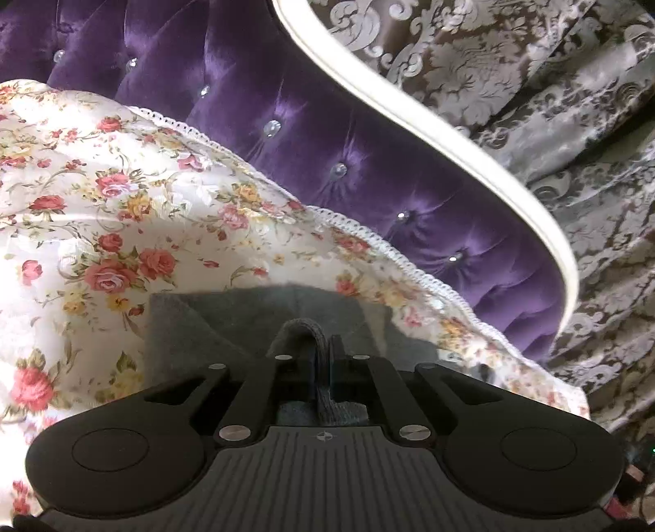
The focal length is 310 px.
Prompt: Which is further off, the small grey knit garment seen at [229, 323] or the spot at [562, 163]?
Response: spot at [562, 163]

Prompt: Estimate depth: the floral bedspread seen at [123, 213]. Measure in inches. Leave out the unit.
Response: 6.2

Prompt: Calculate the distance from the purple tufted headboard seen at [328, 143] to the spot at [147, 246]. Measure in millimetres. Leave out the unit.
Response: 221

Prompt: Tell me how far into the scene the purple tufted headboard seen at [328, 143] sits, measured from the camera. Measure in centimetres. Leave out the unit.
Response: 30.6

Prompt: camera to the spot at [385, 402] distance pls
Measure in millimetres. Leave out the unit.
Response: 72

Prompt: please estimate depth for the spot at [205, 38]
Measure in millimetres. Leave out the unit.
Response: 224

